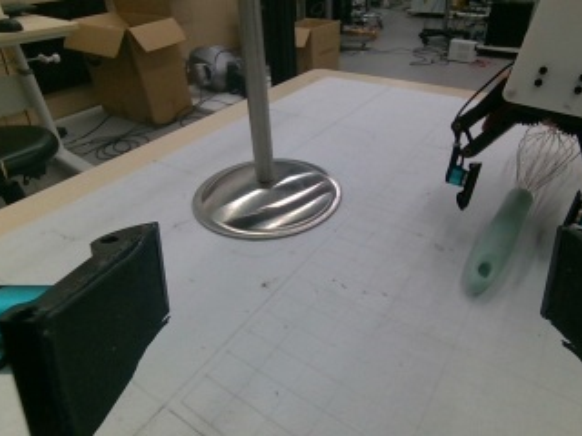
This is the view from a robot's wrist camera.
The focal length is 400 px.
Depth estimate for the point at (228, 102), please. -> Roughly 93.7 in
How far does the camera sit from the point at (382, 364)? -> Roughly 9.3 in
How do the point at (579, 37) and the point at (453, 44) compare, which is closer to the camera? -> The point at (579, 37)
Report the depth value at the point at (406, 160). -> Roughly 17.7 in
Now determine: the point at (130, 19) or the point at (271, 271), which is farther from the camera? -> The point at (130, 19)
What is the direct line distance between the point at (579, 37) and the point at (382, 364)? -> Roughly 8.8 in
